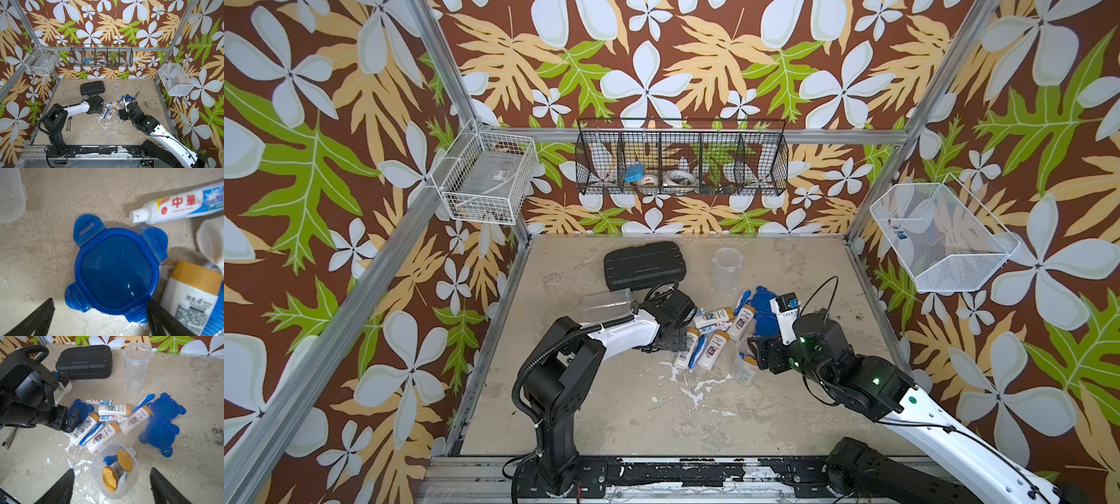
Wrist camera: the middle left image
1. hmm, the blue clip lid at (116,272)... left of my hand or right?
right
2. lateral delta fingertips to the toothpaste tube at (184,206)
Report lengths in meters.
0.076 meters to the right
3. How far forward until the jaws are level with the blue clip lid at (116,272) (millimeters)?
17 millimeters
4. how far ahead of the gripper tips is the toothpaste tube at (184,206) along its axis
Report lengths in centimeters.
3.0 centimeters
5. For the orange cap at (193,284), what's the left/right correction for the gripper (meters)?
0.082 meters to the right
